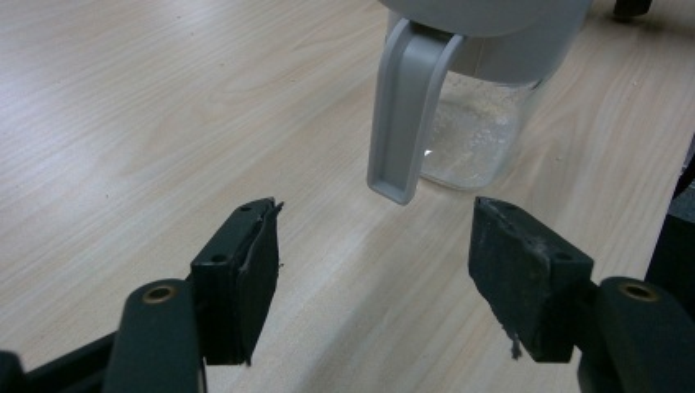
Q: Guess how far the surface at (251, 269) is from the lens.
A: 75 millimetres
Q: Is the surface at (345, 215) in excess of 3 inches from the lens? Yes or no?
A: yes
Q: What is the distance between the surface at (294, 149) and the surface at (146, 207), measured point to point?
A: 85 millimetres
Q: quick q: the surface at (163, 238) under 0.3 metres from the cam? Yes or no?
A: yes
